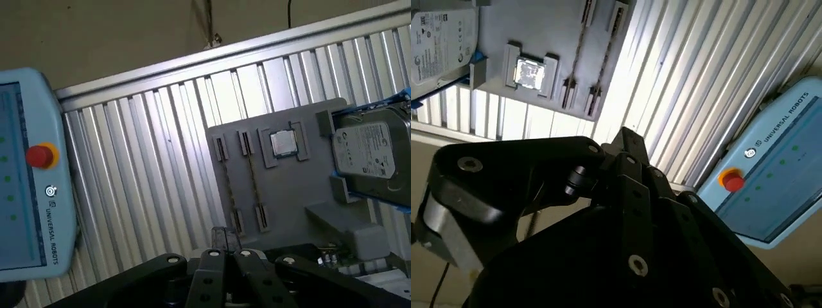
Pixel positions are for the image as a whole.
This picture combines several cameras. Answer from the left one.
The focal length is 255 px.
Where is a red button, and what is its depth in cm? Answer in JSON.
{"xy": [41, 157], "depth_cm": 32.5}
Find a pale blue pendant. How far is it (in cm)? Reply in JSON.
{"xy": [26, 224], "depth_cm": 35.6}
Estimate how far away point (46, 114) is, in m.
0.342
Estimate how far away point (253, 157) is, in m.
0.367
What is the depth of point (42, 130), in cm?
34.3
